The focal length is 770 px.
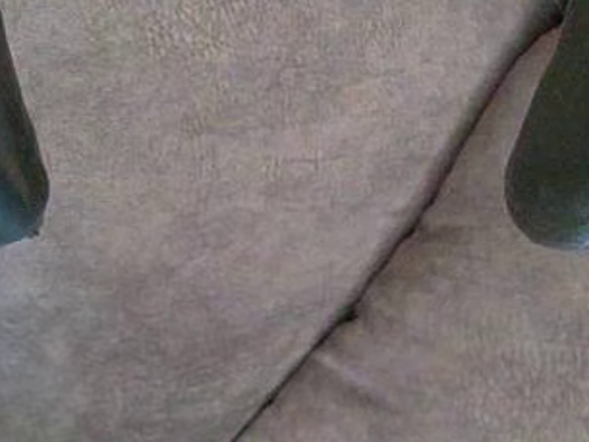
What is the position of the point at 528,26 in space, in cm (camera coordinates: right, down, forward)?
(10.4, -8.7, 35.0)

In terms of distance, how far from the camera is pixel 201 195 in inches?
13.55

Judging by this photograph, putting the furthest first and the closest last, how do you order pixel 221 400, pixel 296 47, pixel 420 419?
pixel 221 400
pixel 420 419
pixel 296 47

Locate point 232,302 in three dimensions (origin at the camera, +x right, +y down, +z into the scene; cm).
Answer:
(-3.2, 4.2, 38.9)

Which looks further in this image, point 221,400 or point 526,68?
point 221,400

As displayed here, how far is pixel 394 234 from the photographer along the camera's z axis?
1.287ft

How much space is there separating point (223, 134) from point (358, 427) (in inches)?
6.87

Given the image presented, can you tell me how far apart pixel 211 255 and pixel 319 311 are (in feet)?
0.26

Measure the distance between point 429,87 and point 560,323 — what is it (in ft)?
0.39

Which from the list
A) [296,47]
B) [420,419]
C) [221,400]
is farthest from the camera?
[221,400]

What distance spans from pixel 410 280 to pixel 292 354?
9.4cm

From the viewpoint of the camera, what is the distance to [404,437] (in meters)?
0.38

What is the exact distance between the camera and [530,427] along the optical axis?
343mm

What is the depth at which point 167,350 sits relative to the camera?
0.40 meters

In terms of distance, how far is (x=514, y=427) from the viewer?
34.6 centimetres

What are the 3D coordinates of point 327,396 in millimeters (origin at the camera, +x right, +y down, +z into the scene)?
(18, 97, 416)

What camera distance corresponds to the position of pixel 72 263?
35.0cm

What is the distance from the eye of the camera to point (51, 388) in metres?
0.40

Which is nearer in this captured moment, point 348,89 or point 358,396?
point 348,89

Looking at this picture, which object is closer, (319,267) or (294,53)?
(294,53)

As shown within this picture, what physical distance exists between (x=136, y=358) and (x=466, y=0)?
238 millimetres

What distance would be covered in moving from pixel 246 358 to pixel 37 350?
0.11 metres

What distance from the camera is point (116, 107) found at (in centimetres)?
31.1
